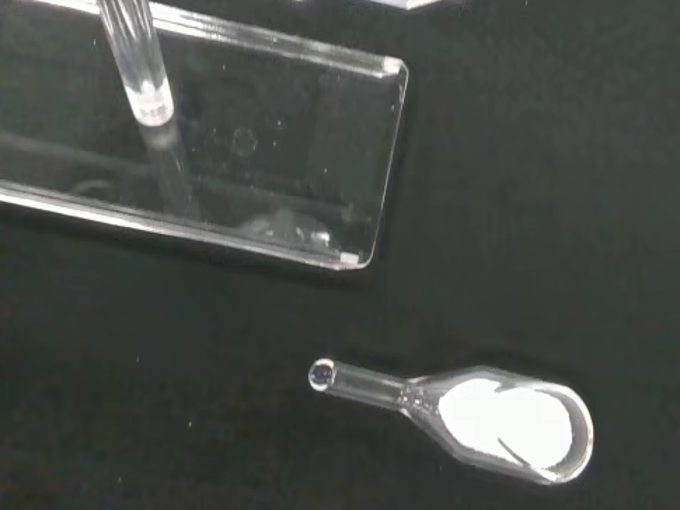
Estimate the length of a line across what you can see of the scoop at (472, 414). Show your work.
True size ≈ 10.9 cm
Edges: (308, 373), (594, 445)
Size in the image = √((594 − 308)² + (445 − 373)²) = 295 px
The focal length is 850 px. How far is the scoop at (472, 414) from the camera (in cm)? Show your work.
Distance = focal length × true size / size in the image = 850 × 10.9 / 295 = 31.4 cm
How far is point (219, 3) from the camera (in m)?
0.38
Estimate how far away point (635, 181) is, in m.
0.37
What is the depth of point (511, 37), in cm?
39.2
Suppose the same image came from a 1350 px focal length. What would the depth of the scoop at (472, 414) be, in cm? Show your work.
Distance = focal length × true size / size in the image = 1350 × 10.9 / 295 = 49.9 cm
